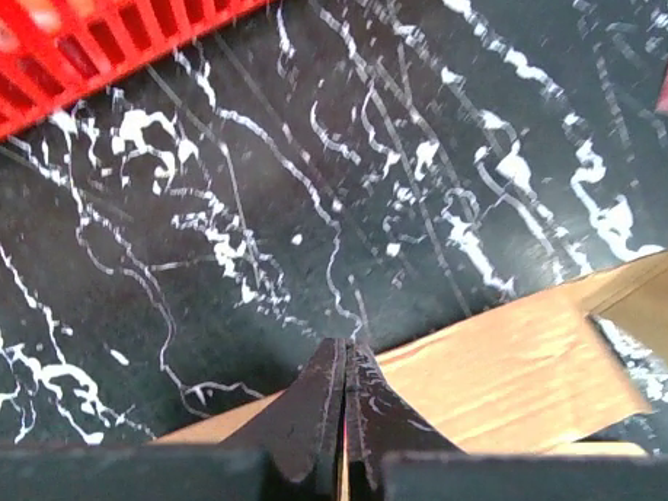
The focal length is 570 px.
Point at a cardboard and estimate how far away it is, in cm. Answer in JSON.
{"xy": [524, 369], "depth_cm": 18.7}
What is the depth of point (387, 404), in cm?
9.8
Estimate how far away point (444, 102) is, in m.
0.306
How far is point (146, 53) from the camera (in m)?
0.276
